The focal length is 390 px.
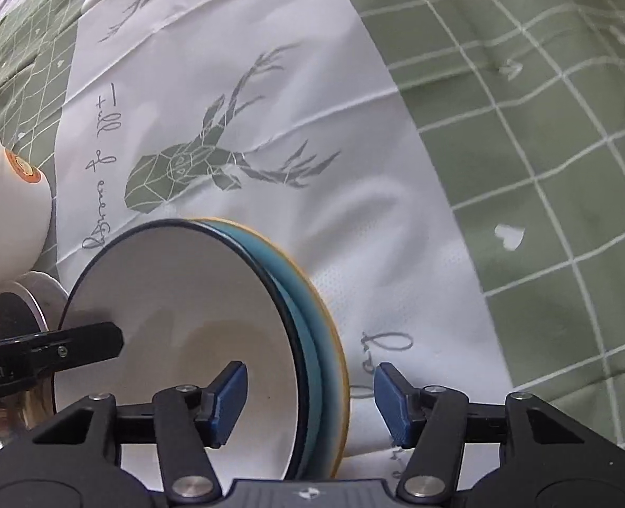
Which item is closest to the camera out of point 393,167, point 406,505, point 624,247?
point 406,505

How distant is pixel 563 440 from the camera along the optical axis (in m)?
0.065

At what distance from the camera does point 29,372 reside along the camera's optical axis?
11.9cm

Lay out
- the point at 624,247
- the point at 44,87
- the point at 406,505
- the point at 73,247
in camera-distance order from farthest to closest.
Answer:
1. the point at 44,87
2. the point at 73,247
3. the point at 624,247
4. the point at 406,505

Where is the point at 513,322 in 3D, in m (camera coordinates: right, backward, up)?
(0.097, -0.170, -0.032)

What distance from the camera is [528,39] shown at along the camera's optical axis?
196 millimetres

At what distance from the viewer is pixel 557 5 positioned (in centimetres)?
18.7

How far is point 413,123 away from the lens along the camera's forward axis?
0.693 feet

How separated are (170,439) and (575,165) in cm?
21.4

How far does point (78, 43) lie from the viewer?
15.00 inches

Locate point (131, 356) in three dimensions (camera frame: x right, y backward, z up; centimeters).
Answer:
(-7.9, -15.4, -4.4)

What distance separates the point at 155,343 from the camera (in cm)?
15.5

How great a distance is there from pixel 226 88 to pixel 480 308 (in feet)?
0.727

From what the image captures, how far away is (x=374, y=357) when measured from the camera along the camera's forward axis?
189mm

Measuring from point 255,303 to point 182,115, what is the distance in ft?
0.637

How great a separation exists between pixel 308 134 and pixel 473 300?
13.4cm

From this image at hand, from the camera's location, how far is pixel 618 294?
14.7 cm

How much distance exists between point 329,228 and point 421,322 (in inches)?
2.75

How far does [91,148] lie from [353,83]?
23.8cm

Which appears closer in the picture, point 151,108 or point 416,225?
point 416,225

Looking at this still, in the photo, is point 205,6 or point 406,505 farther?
point 205,6

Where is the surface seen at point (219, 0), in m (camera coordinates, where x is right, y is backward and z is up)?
(-0.083, -0.299, 0.233)

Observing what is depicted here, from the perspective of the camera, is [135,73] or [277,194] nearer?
[277,194]
